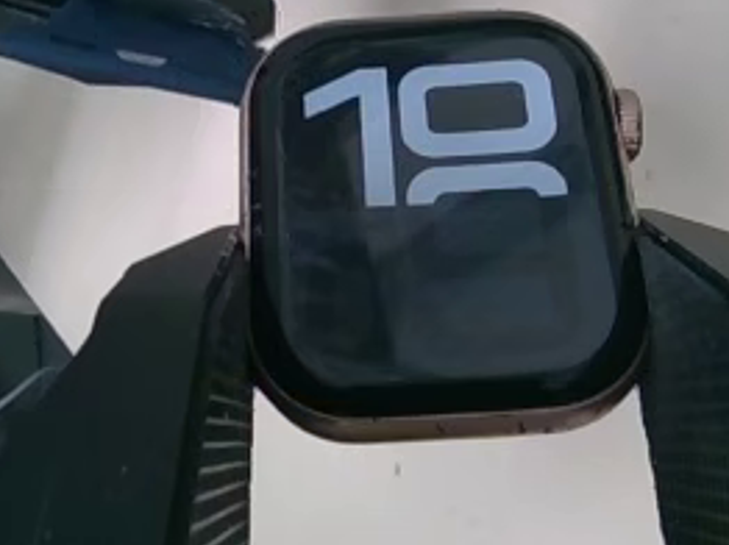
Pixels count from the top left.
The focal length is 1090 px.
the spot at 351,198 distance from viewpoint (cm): 9.7
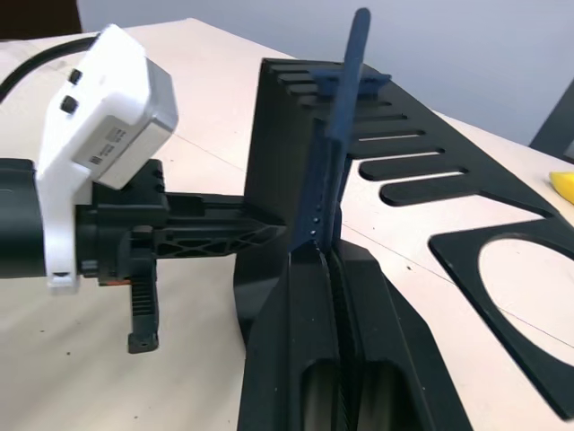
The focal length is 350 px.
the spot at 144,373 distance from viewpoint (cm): 20.0
